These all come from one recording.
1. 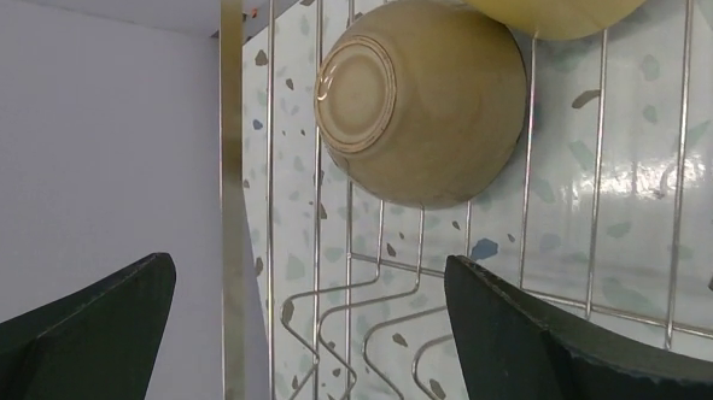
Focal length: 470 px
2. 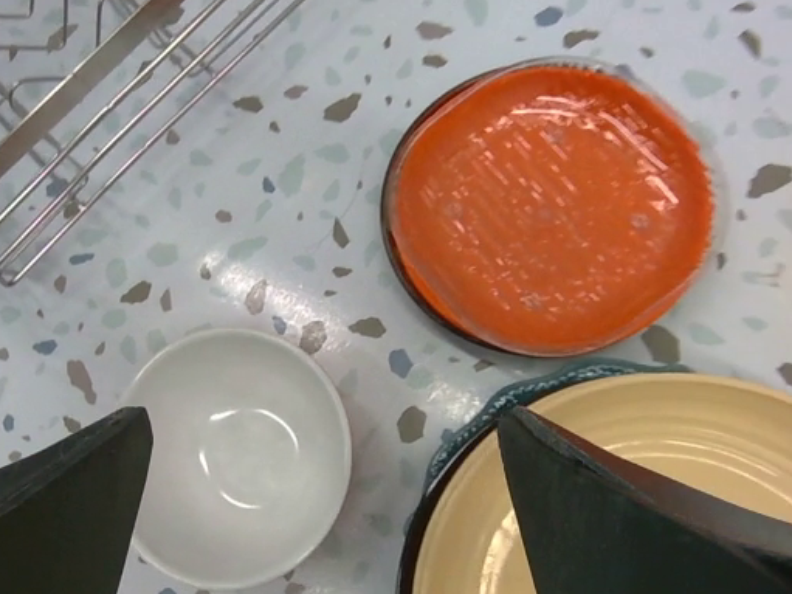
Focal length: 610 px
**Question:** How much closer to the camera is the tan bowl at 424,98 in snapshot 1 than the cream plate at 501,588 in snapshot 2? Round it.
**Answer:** 2 inches

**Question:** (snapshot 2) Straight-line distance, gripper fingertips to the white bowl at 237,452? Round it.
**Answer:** 7 inches

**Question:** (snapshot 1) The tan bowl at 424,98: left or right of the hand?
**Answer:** right

